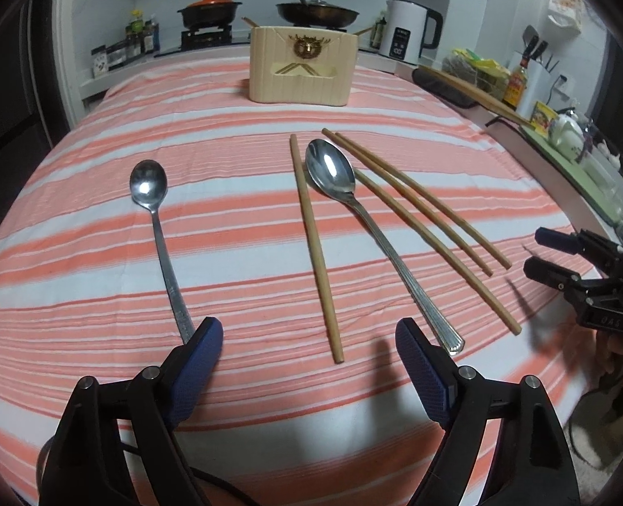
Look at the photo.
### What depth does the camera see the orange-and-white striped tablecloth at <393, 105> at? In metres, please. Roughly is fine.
0.39 m

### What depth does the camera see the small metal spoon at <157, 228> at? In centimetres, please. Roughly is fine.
16 cm

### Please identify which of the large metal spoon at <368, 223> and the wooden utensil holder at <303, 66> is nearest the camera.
the large metal spoon

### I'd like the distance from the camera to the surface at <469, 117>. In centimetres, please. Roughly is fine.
42 cm

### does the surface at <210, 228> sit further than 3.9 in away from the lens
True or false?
true

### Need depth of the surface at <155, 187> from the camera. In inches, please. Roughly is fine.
7 in

